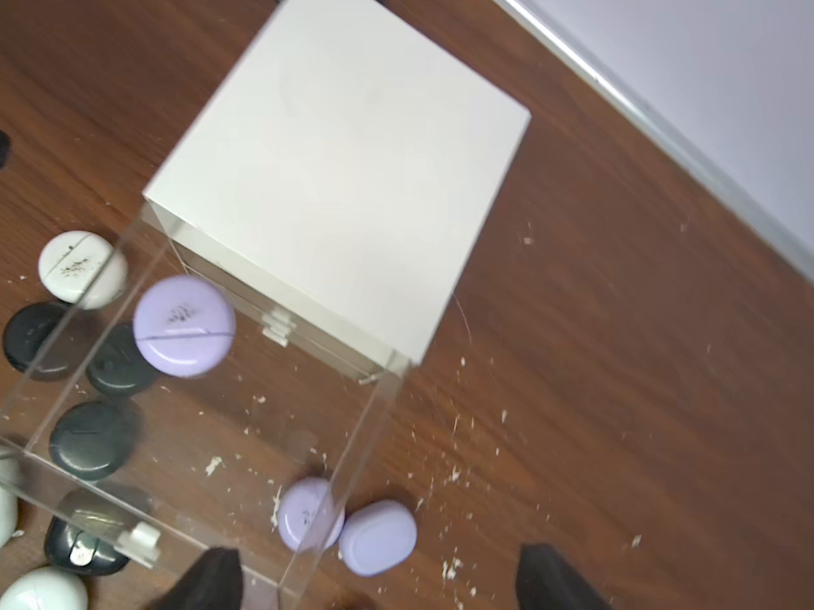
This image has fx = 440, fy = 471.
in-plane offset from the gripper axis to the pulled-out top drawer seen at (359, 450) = Left by 0.005 meters / down by 0.158 meters.
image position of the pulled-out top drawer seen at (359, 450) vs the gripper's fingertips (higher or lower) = Higher.
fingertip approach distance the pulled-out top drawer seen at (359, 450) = 0.213 meters.
